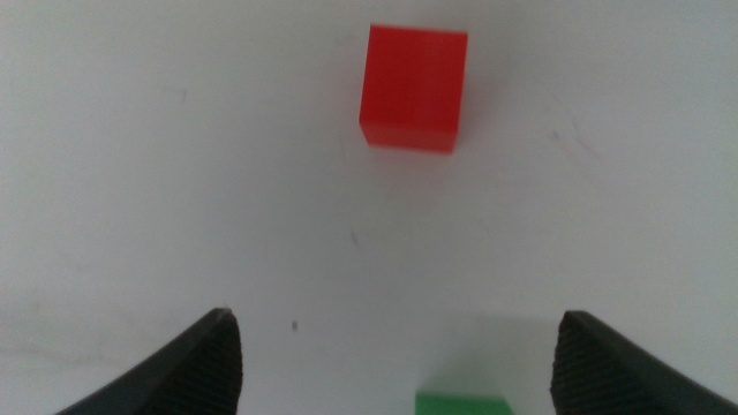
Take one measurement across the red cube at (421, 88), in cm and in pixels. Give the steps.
Physical size ≈ 4.8 cm
Edges: (364, 83), (461, 93)
Apparent size = sqrt((461 - 364)^2 + (93 - 83)^2) = 98 px
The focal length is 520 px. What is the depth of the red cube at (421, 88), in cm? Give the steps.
Depth = focal length * physical size / apparent size = 520 * 4.8 / 98 = 25.5 cm
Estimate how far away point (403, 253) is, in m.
0.304
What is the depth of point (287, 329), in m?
0.305
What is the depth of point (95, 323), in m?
0.312
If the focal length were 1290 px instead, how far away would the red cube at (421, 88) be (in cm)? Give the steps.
Depth = focal length * physical size / apparent size = 1290 * 4.8 / 98 = 63.2 cm
